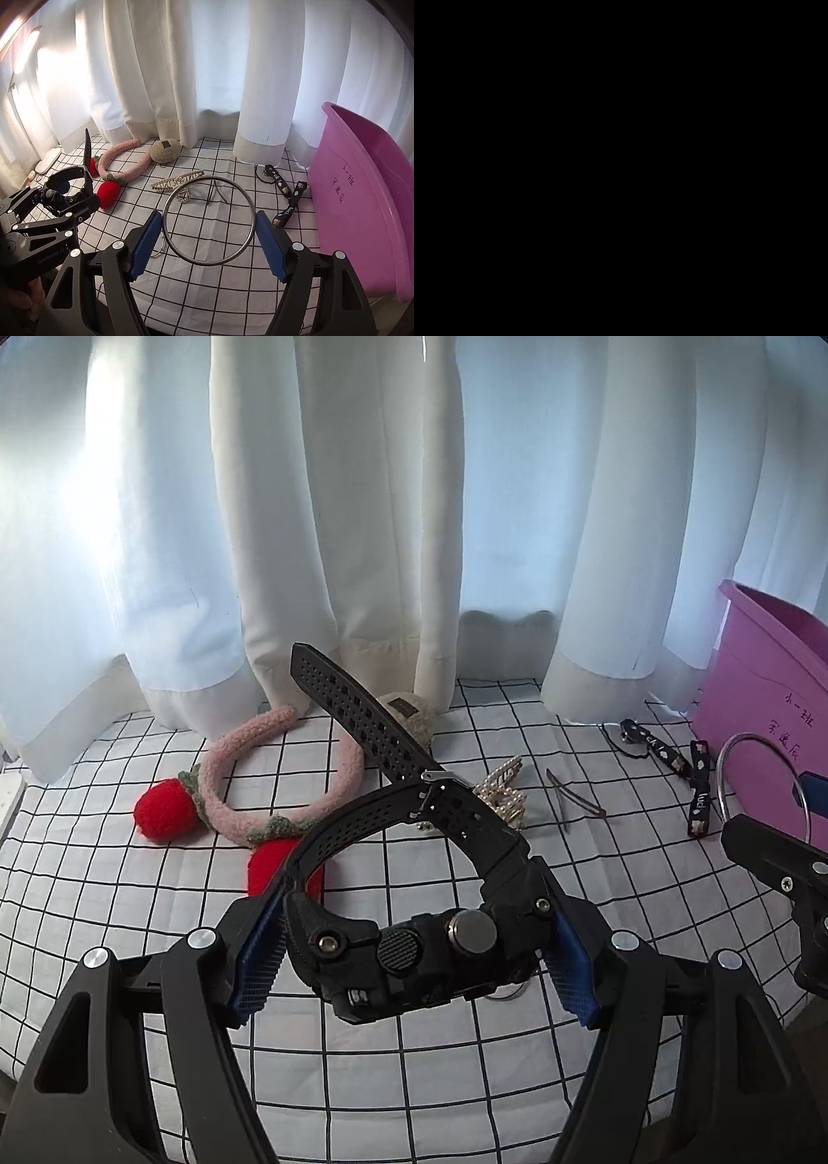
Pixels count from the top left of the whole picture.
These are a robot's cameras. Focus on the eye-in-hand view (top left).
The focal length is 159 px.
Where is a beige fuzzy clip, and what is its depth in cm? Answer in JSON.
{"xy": [165, 152], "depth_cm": 35.5}
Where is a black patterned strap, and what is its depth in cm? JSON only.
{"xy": [290, 199], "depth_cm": 29.2}
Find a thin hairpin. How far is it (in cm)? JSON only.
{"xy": [221, 196], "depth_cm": 31.0}
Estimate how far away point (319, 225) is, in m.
0.242
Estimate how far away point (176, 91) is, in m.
0.293
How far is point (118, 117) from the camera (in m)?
0.375
